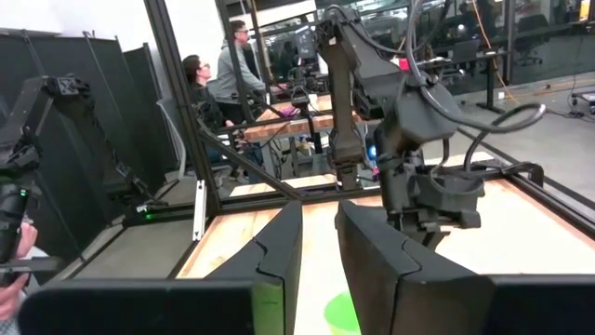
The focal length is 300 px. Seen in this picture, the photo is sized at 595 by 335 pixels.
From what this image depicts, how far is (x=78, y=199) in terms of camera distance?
2469 millimetres

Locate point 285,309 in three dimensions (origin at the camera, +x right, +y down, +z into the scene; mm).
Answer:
(-2, 30, 63)

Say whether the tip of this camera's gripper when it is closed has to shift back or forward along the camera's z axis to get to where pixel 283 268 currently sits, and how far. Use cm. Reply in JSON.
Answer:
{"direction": "back", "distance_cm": 4.7}

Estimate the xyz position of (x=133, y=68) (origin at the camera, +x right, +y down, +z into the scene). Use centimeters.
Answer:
(-181.5, -108.1, 333.8)

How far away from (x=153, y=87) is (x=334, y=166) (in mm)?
3337

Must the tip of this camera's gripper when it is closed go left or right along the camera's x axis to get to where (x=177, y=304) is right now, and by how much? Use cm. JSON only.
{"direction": "left", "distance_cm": 2.4}

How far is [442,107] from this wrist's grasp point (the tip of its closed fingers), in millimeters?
238

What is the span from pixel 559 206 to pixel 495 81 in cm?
406.8

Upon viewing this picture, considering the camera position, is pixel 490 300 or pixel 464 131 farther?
pixel 464 131

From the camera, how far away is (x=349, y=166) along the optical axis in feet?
2.452

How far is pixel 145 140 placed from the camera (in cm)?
331.3

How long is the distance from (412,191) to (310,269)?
27.1 centimetres

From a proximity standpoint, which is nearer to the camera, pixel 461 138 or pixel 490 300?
pixel 490 300

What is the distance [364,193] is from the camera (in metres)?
0.754

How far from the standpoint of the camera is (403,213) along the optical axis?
34.0 cm

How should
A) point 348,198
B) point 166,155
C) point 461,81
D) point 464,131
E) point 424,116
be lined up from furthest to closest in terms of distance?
point 461,81, point 166,155, point 464,131, point 348,198, point 424,116

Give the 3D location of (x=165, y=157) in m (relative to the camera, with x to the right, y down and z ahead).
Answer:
(-1.570, -0.096, 3.596)

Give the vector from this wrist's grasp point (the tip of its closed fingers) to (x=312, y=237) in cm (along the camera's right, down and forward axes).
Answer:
(2.3, 13.1, 52.4)

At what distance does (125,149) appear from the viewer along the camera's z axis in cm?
299.0

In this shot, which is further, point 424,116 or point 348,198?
point 348,198

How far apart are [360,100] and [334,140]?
0.307 meters

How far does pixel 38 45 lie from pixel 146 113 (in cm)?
123.6

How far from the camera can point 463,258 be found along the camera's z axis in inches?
19.40

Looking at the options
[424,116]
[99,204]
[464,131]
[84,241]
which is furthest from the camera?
[464,131]

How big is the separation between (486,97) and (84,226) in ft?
15.387

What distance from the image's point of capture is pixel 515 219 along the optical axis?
0.562 meters

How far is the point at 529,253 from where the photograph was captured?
0.474 metres
